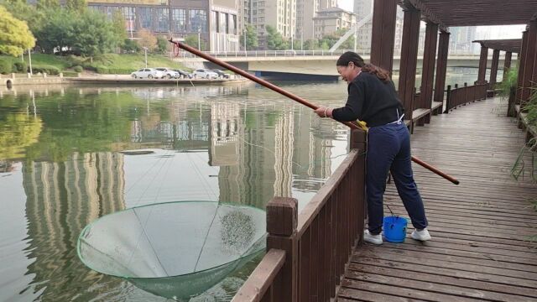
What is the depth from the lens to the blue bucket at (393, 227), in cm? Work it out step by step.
Edges: (395, 215), (395, 243)
Physical size parallel to the image plane ≈ 23.7 cm
Size in the image = 243 − 215 = 28 px
Focal length ≈ 470 px
Distance = focal length × physical size / size in the image = 470 × 23.7 / 28 = 397.8 cm
